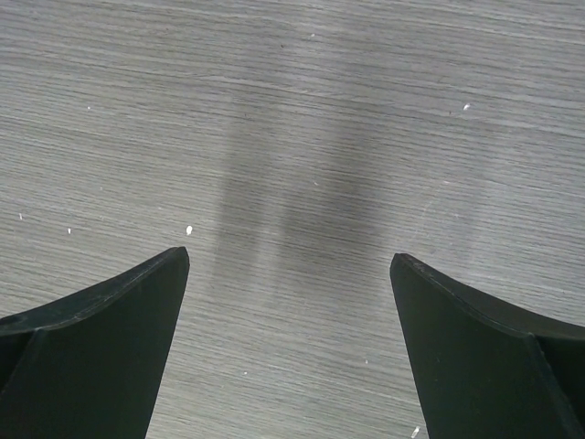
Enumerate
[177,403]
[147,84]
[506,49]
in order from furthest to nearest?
[177,403], [147,84], [506,49]

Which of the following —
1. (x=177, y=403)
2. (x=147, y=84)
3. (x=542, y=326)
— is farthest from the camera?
(x=177, y=403)

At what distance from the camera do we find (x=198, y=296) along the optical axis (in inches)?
8.76

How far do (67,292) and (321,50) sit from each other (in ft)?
0.718

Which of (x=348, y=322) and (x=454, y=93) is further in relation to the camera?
(x=348, y=322)

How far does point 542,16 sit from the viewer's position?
0.599ft

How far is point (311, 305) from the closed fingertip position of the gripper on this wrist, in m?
0.075

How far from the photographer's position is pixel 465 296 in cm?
9.5

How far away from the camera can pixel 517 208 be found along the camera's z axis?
0.195 meters

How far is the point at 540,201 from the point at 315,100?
13.5 cm

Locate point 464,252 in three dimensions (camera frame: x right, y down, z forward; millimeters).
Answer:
(97, 19, 201)

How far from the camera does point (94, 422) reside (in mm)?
84

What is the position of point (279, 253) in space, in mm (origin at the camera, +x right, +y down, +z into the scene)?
(-9, 21, 214)

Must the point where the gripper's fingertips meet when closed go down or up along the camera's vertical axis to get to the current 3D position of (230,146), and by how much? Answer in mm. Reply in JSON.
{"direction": "up", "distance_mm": 60}

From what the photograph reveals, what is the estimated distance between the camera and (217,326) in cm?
22.4

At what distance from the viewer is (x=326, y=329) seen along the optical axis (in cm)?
21.6

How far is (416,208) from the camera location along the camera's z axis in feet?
0.661

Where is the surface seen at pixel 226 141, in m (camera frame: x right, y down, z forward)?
(-0.039, -0.045, 0.209)

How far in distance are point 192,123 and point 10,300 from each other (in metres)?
0.174

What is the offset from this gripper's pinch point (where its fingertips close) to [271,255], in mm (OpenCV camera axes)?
(-11, 4, 65)

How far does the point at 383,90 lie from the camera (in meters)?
0.196

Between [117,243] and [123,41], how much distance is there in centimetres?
12.1

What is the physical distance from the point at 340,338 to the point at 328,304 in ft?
0.075

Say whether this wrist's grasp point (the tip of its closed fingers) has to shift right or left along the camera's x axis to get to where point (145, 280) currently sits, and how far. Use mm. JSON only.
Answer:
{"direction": "left", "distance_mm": 43}

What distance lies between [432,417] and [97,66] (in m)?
0.243

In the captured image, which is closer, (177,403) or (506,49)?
(506,49)
